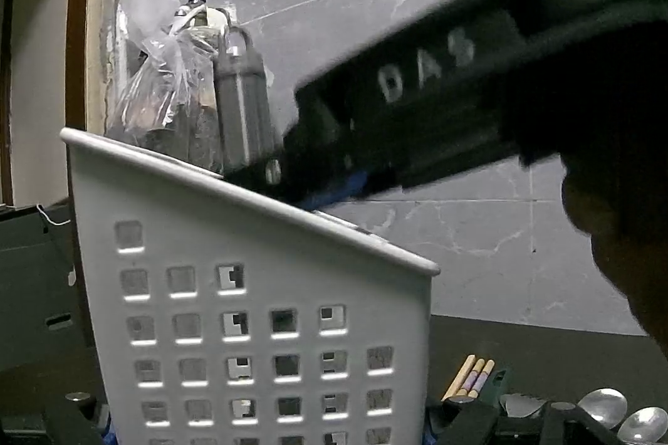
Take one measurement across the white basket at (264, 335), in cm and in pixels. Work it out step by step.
Real size ≈ 7.1 cm
Edges: (93, 322), (429, 314)
Size in pixels = √((429 - 93)² + (322 - 314)²) = 336 px
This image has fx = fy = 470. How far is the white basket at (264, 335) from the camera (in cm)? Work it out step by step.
Distance from the camera = focal length × real size / size in pixels = 470 × 7.1 / 336 = 9.9 cm
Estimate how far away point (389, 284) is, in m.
0.093
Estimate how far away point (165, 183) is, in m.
0.089
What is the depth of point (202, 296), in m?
0.094
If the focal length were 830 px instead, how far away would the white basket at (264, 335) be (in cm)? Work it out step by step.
Distance from the camera = focal length × real size / size in pixels = 830 × 7.1 / 336 = 17.5 cm
